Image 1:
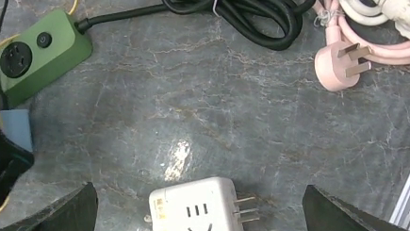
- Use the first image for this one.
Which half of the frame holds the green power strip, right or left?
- Left
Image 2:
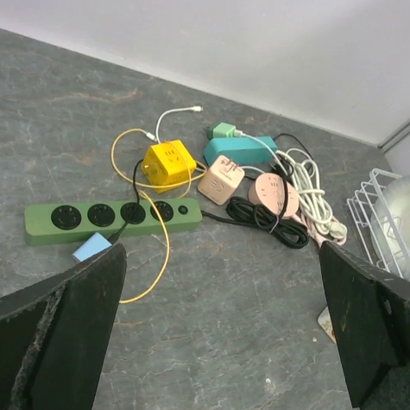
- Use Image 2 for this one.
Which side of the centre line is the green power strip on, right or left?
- Left
